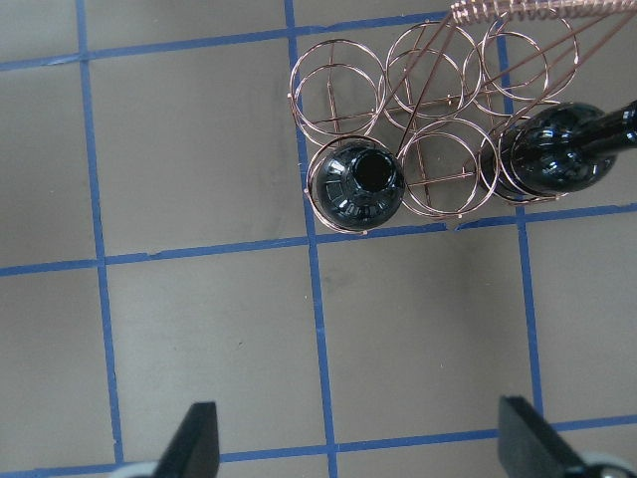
- aligned with the glossy black wine bottle at pixel 359,183 within 2 inches? Write 1 for yes and 0 for no.
- 0
- If the end effector travels 3 inches straight along where it's pointed, does it stop short of the glossy black wine bottle at pixel 359,183? Write 1 for yes and 0 for no.
- 1
